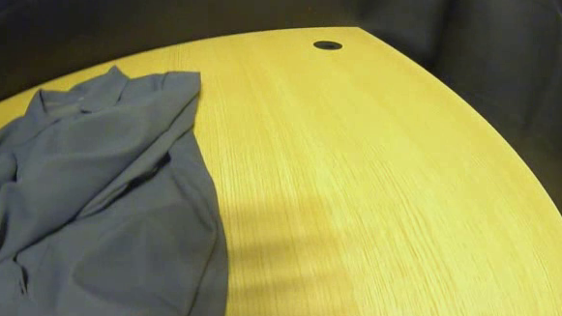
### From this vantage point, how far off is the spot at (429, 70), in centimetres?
66.5 cm

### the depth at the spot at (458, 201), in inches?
10.3 in

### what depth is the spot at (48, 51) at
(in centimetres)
48.4 cm

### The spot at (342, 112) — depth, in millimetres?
369 mm

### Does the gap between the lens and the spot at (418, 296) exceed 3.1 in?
Yes

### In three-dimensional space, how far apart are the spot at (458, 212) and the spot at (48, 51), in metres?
0.739 m

